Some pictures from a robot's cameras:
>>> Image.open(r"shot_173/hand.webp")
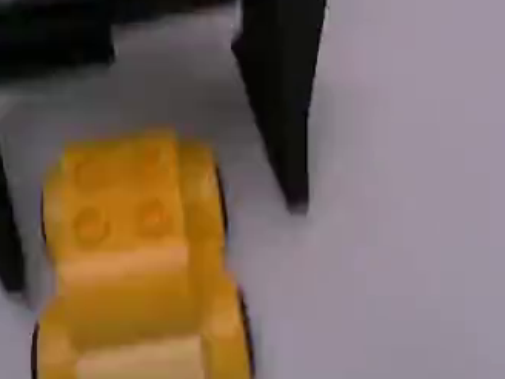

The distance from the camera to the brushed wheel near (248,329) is 7.2 inches.
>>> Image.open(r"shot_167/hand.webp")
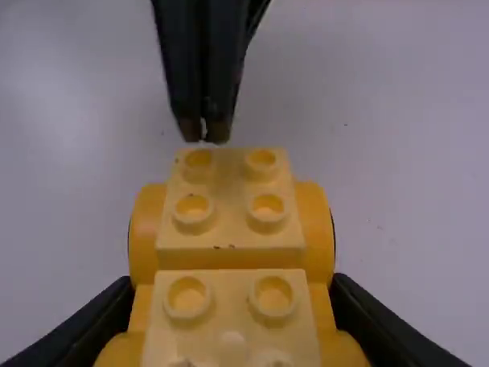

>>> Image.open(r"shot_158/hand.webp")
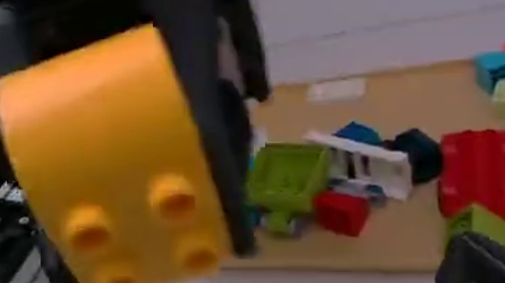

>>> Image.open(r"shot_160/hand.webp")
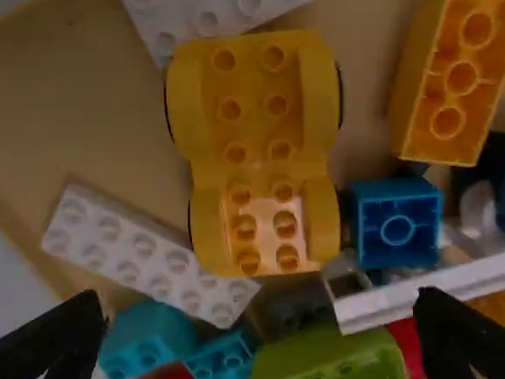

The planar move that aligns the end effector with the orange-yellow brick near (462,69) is 3.0 inches to the right and 2.2 inches up.
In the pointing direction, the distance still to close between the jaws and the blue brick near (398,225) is 1.9 inches.
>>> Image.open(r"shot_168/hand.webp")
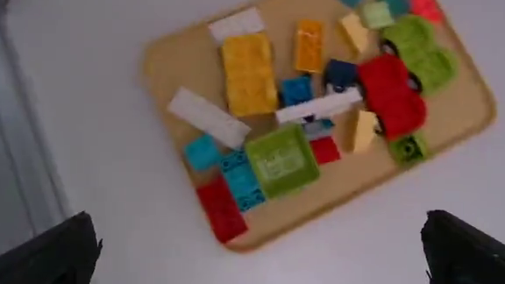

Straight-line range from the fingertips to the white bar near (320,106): 11.4 inches.
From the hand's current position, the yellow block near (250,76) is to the left.
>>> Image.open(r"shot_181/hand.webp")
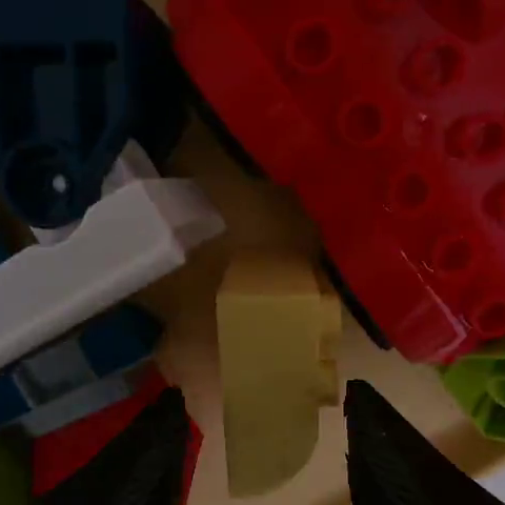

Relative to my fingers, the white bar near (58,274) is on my left.
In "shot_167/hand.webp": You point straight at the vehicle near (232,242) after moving 0.0 inches to the left and 1.1 inches up.
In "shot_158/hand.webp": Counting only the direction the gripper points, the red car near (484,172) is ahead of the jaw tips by 10.6 inches.
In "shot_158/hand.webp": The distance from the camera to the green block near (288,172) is 19.2 inches.
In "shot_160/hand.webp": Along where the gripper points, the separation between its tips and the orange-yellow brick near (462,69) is 2.4 inches.
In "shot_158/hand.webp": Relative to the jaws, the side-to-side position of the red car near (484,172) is 9.2 inches to the right.
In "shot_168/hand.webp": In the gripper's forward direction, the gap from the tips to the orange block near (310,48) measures 12.9 inches.
